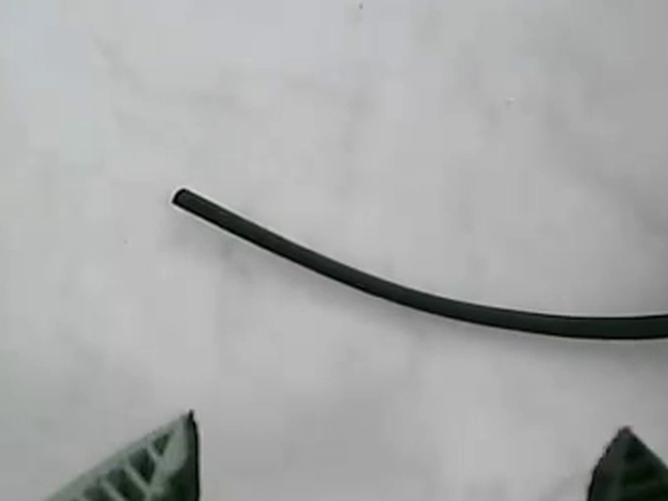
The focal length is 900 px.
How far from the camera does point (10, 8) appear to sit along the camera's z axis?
7.83 inches

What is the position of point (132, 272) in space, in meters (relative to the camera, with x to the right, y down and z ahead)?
(-0.041, 0.004, 0.182)

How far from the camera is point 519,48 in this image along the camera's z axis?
0.19 m

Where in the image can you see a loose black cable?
(491, 312)

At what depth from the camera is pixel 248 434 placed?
0.566ft

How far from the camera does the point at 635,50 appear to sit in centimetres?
18.3

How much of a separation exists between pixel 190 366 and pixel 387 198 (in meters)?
0.05

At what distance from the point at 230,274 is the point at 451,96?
5.7cm

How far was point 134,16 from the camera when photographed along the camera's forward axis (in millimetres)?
195

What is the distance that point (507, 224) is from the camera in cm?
17.9

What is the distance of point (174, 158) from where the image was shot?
0.19 m

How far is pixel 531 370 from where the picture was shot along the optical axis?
172mm

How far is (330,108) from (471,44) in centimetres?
3.1

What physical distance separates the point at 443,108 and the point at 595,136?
0.03 meters

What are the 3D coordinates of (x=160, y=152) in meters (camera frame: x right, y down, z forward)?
(-0.037, -0.021, 0.188)
